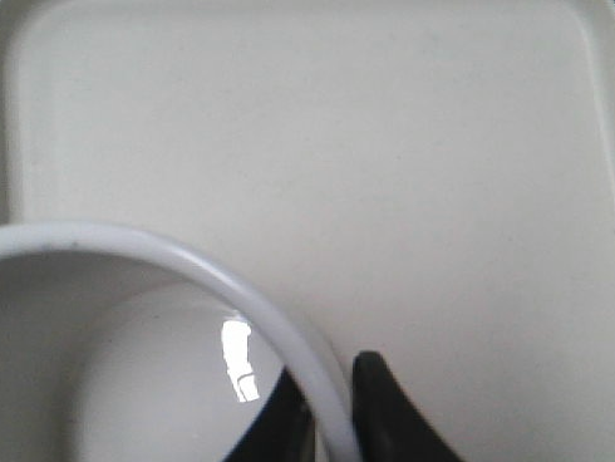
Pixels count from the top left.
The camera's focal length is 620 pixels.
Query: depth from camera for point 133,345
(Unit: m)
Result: About 0.167 metres.
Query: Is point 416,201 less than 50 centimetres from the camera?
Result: Yep.
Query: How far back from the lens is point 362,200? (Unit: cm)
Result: About 21.0 centimetres.
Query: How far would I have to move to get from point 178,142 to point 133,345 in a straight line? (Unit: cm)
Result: About 7.2 centimetres.
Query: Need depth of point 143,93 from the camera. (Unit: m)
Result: About 0.207 metres.
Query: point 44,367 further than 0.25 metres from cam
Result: Nope.
